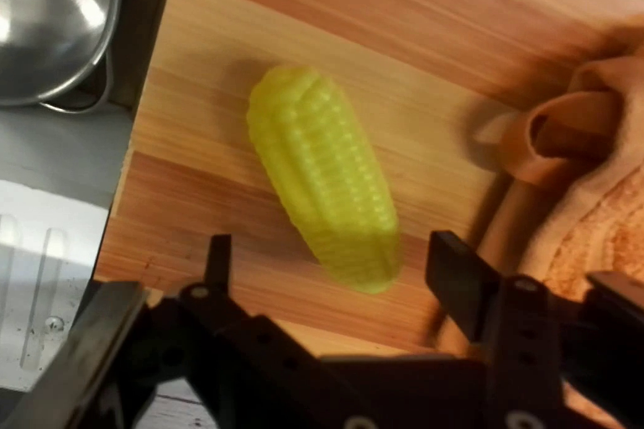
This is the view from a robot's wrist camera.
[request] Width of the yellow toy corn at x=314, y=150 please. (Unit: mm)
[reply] 32 mm
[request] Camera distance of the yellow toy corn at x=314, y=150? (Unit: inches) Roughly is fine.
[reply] 5 in
